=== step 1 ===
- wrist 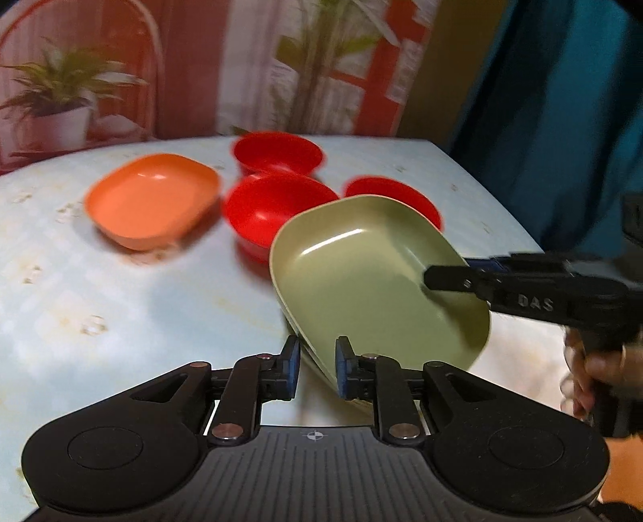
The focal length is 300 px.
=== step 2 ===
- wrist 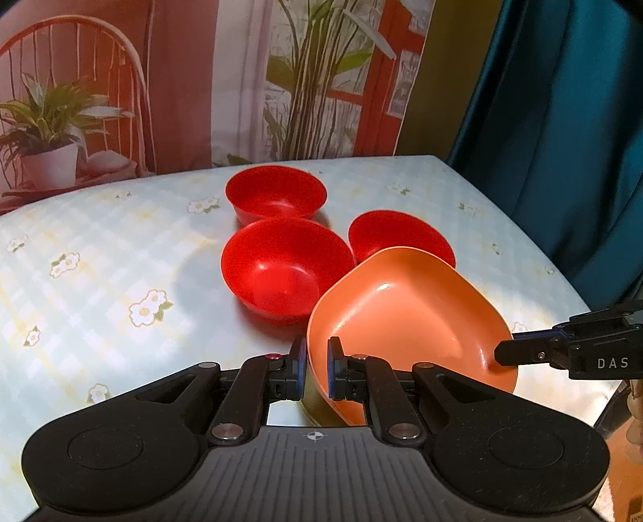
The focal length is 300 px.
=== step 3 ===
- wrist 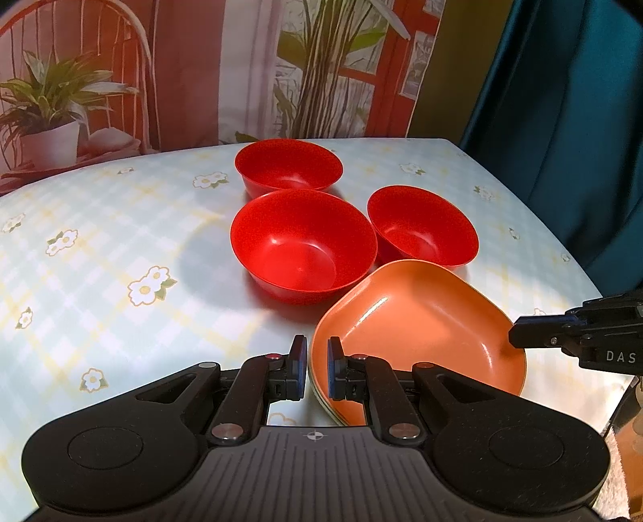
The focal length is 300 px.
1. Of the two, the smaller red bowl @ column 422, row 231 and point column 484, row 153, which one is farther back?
point column 484, row 153
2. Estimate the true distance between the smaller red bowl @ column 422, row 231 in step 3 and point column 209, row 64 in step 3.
approximately 42cm
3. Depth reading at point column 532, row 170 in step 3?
approximately 45cm
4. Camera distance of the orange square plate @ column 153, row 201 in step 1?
approximately 31cm
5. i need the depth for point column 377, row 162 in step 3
approximately 45cm
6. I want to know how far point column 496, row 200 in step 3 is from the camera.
approximately 45cm
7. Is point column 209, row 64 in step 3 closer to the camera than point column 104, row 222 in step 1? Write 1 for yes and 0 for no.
0
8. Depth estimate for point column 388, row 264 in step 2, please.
approximately 22cm
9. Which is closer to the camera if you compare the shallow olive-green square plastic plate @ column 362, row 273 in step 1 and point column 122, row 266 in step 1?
the shallow olive-green square plastic plate @ column 362, row 273 in step 1
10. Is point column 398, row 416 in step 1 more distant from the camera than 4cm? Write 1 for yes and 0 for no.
1
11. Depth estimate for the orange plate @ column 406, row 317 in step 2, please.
approximately 22cm
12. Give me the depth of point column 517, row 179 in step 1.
approximately 48cm
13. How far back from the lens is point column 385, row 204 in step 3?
approximately 31cm
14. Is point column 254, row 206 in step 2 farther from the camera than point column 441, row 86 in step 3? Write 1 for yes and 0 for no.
0
